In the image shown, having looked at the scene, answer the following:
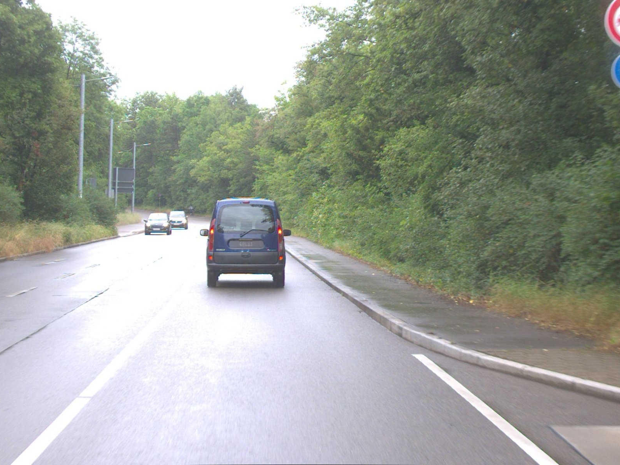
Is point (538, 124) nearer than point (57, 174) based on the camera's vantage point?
Yes

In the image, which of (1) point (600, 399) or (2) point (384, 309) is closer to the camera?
(1) point (600, 399)

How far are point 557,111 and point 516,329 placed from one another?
521cm

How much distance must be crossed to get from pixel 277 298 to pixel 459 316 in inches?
237

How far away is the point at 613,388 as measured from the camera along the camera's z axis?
11.1m

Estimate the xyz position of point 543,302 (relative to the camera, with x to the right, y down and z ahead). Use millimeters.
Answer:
(2991, 895, 17035)

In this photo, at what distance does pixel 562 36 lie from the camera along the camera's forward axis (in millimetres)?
20876

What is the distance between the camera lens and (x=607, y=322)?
50.1 feet

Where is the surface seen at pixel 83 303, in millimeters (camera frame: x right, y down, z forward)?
(-3710, 1166, 21765)

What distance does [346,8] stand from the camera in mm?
46735

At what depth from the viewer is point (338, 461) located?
8.25 m

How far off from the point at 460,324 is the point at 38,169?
37.8 meters

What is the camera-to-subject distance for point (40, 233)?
4560 cm

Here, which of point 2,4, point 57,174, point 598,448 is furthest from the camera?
point 57,174

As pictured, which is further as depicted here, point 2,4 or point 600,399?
point 2,4

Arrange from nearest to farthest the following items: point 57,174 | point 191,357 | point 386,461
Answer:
point 386,461 → point 191,357 → point 57,174

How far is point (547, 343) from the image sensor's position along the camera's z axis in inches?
574

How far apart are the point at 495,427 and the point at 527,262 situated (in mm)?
10541

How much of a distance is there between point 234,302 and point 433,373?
967cm

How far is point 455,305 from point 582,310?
4.63m

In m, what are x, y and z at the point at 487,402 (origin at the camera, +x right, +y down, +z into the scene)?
(1.46, 1.38, 10.93)

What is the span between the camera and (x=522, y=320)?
56.9 ft

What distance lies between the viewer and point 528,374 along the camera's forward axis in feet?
40.4
